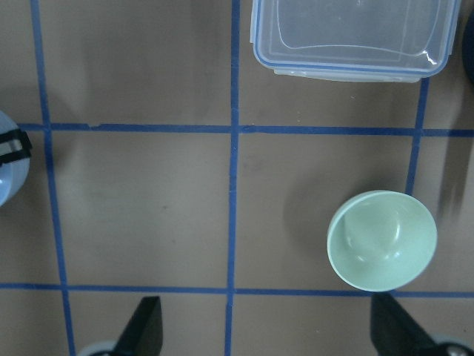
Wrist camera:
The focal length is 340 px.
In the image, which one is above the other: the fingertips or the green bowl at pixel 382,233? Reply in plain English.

In the image, the green bowl at pixel 382,233 is above the fingertips.

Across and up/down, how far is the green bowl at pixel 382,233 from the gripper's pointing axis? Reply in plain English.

In the end effector's frame, pointing the fingers straight at the green bowl at pixel 382,233 calls for a shift of 187 mm to the right and 49 mm down.

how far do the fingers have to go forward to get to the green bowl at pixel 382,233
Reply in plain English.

Only counting the approach direction, the green bowl at pixel 382,233 is forward of the fingertip plane by 313 mm.

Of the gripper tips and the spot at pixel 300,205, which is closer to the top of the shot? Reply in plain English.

The spot at pixel 300,205 is closer to the top edge than the gripper tips.

